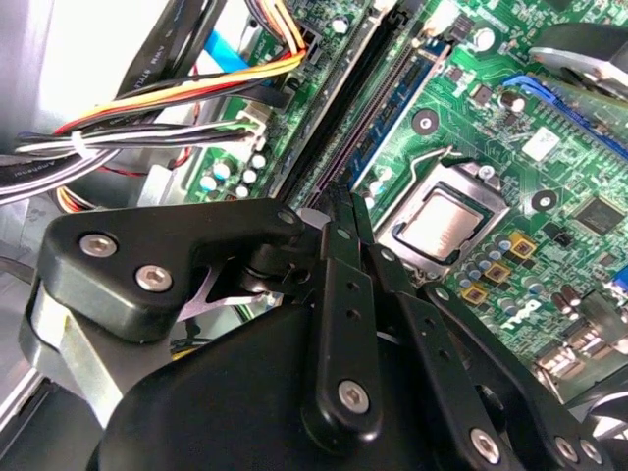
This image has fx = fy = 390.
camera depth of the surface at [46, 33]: 0.177 m.
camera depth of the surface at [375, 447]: 0.067 m.
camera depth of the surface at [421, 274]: 0.213 m.
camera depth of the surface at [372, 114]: 0.171 m.
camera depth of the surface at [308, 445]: 0.062 m.
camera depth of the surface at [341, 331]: 0.080 m.
